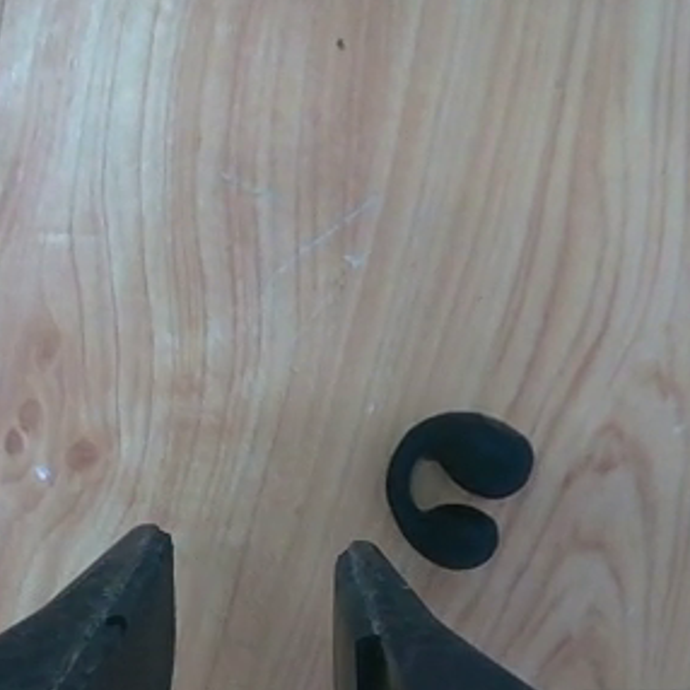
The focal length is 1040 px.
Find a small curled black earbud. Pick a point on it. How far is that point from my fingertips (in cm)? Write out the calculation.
Where the fingertips would meet: at (249, 559), depth ≈ 14.9 cm
Small curled black earbud: at (483, 452), depth ≈ 17.2 cm
Ahead = object depth - fingertip depth = 17.2 - 14.9 = 2.3 cm
Right of the fingertips ≈ 3.8 cm
Down from the fingertips ≈ -1.5 cm
Straight-line distance = sqrt(ahead^2 + right^2 + down^2) = sqrt(2.3^2 + 3.8^2 + (-1.5)^2) = 4.7 cm
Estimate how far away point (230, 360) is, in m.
0.175
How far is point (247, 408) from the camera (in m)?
0.176
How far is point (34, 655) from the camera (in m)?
0.100
